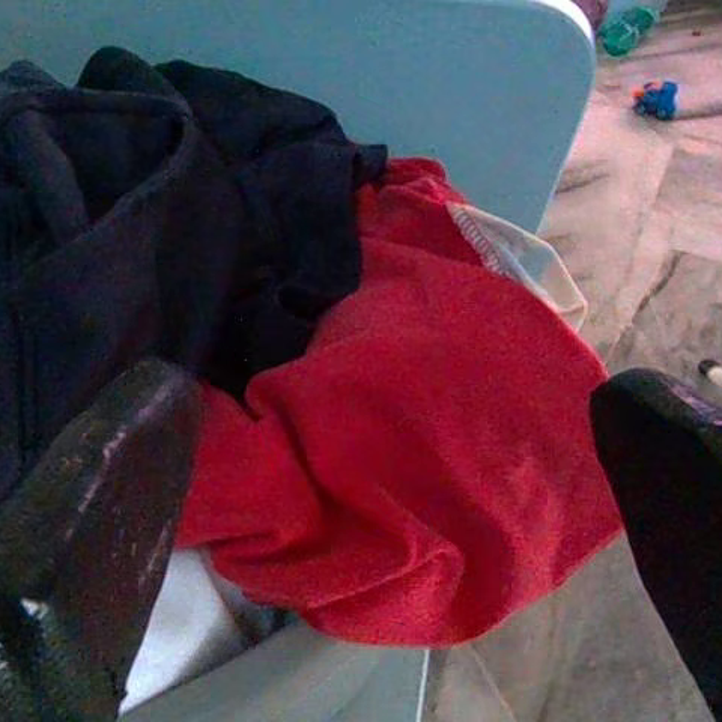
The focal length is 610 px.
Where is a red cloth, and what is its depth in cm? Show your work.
Pixel: (403, 488)
Edges: (294, 608), (536, 301)
Apparent span = √((536 - 294)² + (608 - 301)²) = 391 px
Actual span ≈ 10.8 cm
Depth = focal length × actual span / apparent span = 610 × 10.8 / 391 = 16.8 cm
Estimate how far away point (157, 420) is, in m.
0.081
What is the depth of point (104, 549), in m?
0.066
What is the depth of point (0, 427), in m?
0.142
